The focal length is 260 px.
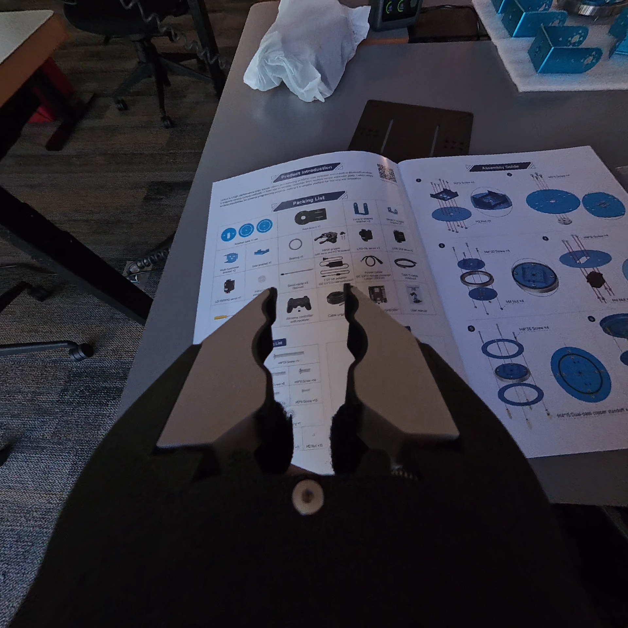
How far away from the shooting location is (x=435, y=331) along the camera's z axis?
0.201m

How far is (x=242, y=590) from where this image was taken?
0.039 meters

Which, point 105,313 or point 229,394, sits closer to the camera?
point 229,394

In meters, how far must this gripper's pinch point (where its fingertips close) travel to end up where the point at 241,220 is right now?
0.150

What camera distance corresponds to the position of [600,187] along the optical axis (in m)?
0.262

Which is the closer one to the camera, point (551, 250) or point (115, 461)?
point (115, 461)

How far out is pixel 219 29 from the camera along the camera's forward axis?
2.154 m

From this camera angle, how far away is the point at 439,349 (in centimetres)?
19.5

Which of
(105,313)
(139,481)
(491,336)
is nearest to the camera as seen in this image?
(139,481)

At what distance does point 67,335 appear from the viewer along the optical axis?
1.060 meters

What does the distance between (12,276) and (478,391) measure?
5.888ft

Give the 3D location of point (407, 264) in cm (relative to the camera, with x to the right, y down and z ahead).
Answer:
(7.9, -4.2, 22.2)

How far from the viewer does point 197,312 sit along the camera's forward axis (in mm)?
226

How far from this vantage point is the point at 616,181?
0.264 m

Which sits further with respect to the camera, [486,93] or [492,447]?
[486,93]

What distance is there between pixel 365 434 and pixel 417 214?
0.242m

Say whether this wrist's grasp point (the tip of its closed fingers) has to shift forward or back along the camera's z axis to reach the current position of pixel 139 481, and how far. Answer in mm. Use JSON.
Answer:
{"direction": "back", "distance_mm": 97}

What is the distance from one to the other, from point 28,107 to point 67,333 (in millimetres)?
804

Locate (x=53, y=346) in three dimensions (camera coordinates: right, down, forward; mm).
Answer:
(-927, 116, 939)

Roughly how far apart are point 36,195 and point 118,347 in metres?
1.104

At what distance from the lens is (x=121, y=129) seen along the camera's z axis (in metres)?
1.613

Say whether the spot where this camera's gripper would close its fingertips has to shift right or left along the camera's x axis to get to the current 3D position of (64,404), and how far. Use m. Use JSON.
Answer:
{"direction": "left", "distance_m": 0.902}

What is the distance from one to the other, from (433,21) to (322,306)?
0.548 metres

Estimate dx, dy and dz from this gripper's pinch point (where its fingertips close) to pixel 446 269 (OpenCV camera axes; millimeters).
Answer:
(115, -24, 76)

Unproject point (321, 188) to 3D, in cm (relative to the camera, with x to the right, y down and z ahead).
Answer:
(0.7, -12.1, 25.4)

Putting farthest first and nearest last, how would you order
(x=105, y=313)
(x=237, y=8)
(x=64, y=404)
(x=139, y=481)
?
(x=237, y=8) → (x=105, y=313) → (x=64, y=404) → (x=139, y=481)

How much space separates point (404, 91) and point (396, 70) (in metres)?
0.052
